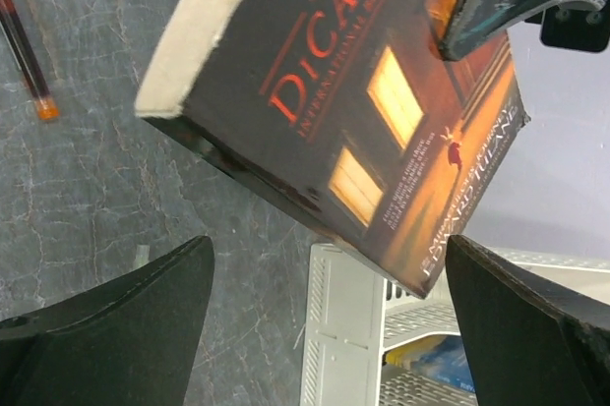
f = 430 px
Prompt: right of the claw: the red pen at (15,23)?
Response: No

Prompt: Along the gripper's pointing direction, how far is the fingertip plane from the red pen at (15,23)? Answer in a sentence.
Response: Measured along the approach axis, the fingertips are short of the red pen at (15,23) by 13.7 cm.

